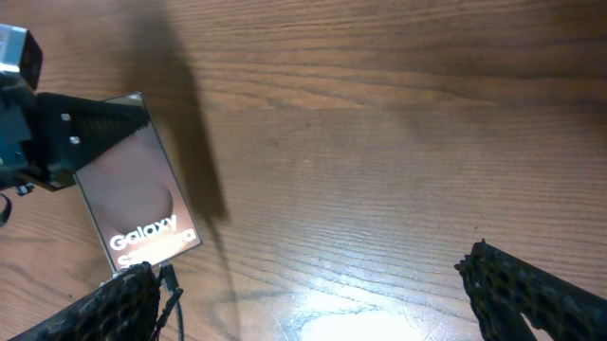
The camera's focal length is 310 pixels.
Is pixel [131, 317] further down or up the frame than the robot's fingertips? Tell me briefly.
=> Pixel [131, 317] is further down in the frame.
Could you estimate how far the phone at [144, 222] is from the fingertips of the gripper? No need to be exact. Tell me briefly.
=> Close to 9 inches.
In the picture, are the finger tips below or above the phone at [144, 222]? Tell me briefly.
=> The finger tips appear below the phone at [144, 222] in the picture.
